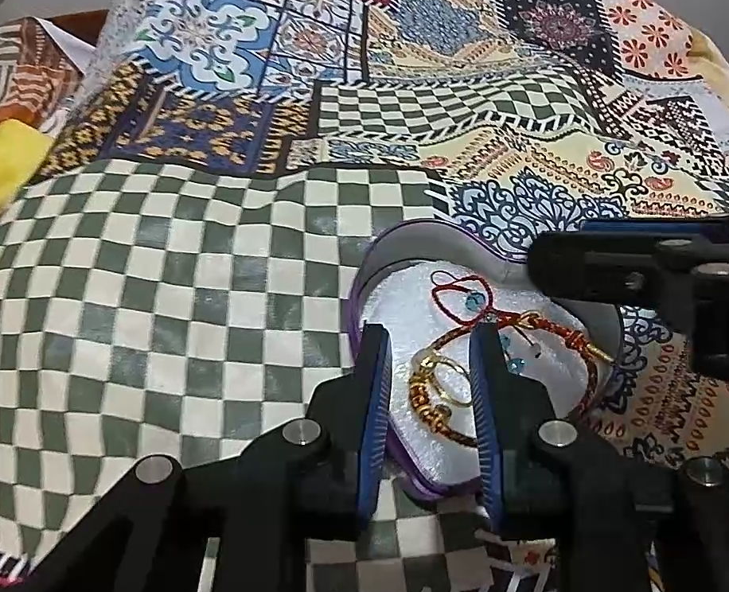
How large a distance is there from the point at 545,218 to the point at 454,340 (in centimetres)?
9.4

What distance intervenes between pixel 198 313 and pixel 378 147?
14.0cm

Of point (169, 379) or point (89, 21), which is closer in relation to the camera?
point (169, 379)

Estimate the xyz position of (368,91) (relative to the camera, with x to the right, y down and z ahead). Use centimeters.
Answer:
(0.1, -15.6, 35.4)

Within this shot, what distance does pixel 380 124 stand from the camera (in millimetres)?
302

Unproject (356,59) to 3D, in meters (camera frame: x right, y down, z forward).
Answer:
(-0.011, -0.205, 0.393)

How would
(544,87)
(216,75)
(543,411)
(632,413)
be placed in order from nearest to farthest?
(543,411) < (632,413) < (544,87) < (216,75)

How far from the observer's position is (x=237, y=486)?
7.4 centimetres

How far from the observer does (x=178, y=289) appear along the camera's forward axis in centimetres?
18.4

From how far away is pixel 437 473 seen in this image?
0.460ft

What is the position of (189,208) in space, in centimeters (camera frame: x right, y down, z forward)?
(-7.6, -3.5, 20.1)

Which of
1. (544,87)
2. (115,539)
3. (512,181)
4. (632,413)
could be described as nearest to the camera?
(115,539)

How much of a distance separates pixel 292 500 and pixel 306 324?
0.121m

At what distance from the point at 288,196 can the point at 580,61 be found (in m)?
0.421

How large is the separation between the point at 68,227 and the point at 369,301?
0.442 ft

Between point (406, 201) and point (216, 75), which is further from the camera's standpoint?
point (216, 75)

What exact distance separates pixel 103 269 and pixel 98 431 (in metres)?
0.065

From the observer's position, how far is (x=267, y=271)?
7.66 inches

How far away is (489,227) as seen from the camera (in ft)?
0.722

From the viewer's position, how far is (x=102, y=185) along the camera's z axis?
20.2 centimetres

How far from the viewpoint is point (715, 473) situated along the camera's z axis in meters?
0.059

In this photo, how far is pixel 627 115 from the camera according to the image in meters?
0.344

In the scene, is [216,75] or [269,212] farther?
[216,75]
